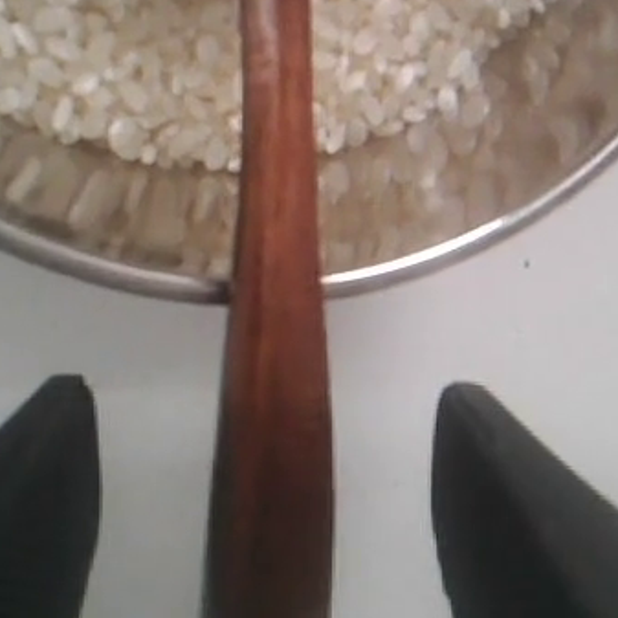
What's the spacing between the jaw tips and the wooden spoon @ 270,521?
0.8in.
